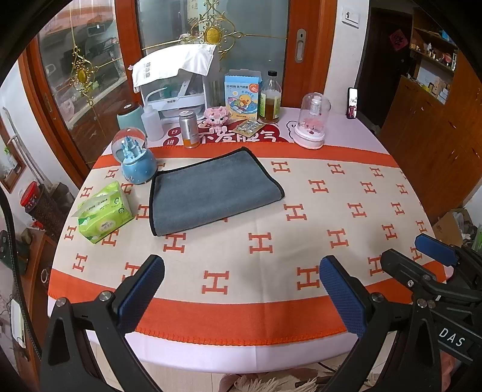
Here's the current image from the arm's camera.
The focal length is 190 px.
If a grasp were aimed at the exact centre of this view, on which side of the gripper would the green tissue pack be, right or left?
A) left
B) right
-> A
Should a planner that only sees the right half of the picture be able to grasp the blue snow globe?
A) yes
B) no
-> B
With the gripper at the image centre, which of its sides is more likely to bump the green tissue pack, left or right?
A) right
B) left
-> B
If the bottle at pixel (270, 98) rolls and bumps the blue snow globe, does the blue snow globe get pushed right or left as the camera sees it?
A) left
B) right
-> A
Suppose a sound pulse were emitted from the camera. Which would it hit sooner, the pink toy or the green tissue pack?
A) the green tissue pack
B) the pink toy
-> A
